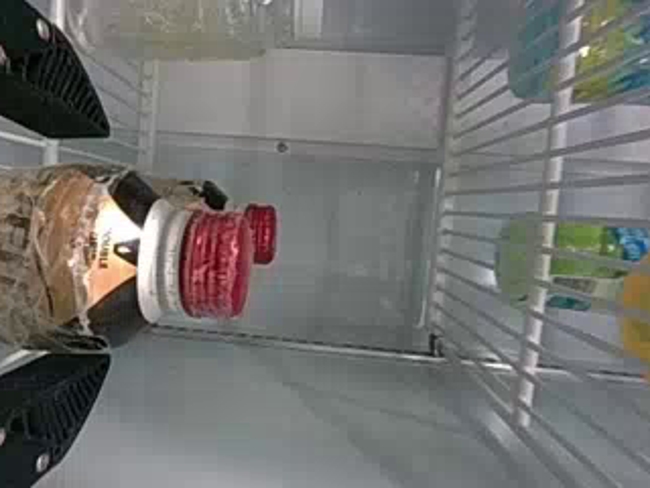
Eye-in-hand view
Question: Suppose the bottle at x=49, y=257 got nudged directly toward the red cap at x=218, y=251. Would it move to the left or right in the image?
Answer: right

Question: Should a centred tool travel away from or towards the right side of the frame to grab the bottle at x=49, y=257?
Answer: away from

